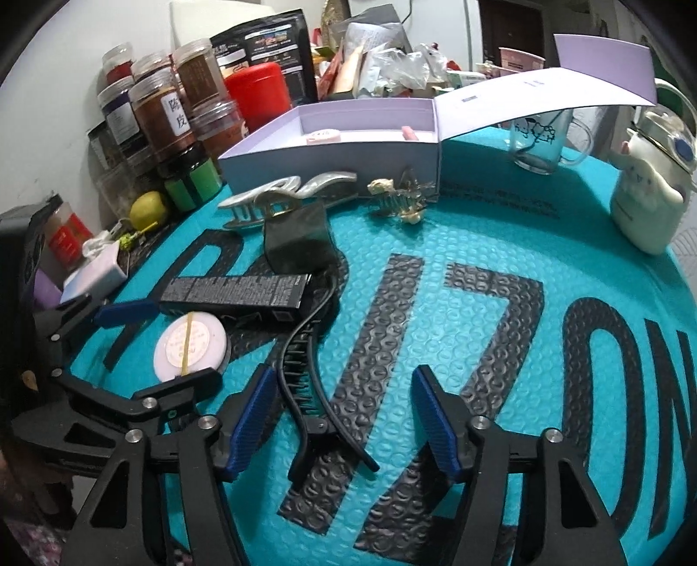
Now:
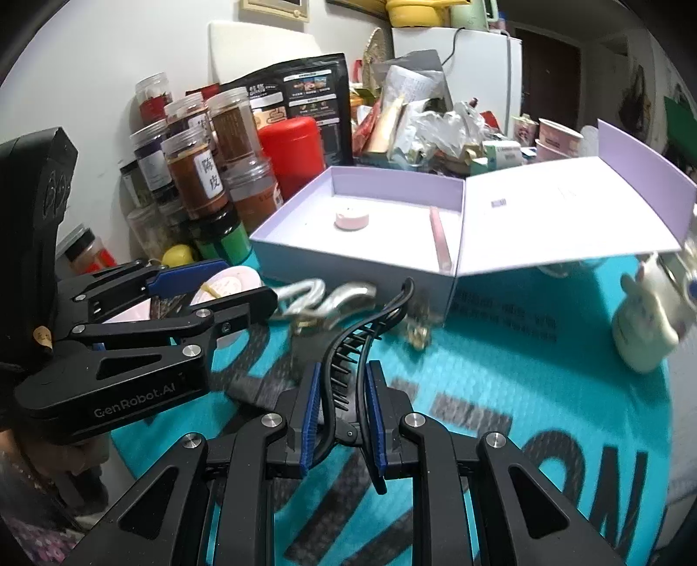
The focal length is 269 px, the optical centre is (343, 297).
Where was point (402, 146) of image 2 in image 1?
[367, 86]
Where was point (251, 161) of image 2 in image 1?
[217, 103]
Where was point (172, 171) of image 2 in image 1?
[139, 117]
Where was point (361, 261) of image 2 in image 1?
[337, 147]
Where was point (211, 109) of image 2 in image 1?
[177, 61]
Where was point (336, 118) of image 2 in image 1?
[299, 66]
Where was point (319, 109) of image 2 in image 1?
[281, 60]
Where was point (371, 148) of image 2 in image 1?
[336, 90]
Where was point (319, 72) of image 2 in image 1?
[279, 28]
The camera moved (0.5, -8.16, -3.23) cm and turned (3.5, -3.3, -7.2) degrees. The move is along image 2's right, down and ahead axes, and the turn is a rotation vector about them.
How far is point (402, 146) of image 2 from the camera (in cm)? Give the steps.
In image 1: (367, 86)
Lens distortion: too large to triangulate
Depth ≈ 44.8 cm
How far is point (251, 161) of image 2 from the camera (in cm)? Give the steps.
In image 1: (217, 103)
Lens distortion: too large to triangulate
Depth ≈ 32.3 cm
